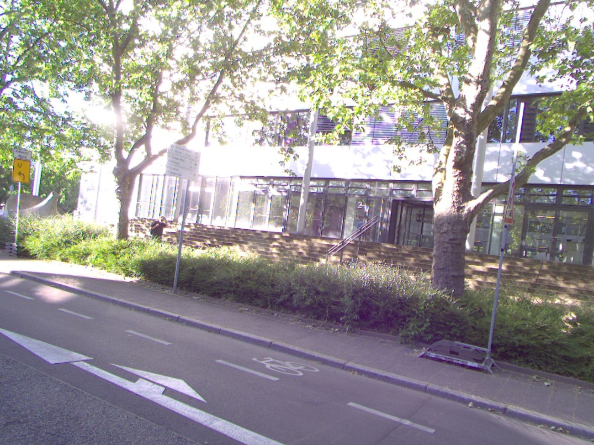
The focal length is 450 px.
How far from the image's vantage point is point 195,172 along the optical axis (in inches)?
455

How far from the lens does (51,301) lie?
29.0 feet

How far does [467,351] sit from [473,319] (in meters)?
0.96

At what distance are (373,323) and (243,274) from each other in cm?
374

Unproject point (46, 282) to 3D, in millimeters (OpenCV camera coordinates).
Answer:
(-6162, 1432, 11238)

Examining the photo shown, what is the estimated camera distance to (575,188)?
18253mm

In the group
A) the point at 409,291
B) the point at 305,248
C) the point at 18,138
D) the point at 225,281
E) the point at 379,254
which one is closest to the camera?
the point at 409,291

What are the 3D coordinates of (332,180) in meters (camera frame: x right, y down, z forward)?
(1.96, -2.15, 24.62)

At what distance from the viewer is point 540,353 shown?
23.1ft

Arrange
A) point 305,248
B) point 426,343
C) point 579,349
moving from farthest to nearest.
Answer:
point 305,248
point 426,343
point 579,349

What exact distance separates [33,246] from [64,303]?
7617mm

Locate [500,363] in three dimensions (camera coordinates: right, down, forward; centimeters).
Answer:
(334, 224, 719)

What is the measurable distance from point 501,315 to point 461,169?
2.72 metres

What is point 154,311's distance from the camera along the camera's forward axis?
9034 millimetres

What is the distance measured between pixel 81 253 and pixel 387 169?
14.5 meters

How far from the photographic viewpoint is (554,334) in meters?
7.22

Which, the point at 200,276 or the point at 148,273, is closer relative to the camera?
the point at 200,276

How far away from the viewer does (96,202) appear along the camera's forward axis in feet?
96.0

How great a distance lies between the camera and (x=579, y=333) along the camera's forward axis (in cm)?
771

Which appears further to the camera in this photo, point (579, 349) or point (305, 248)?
point (305, 248)

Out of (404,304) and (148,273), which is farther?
(148,273)

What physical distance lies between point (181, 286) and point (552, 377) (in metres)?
8.46

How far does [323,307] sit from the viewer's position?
9.51 meters
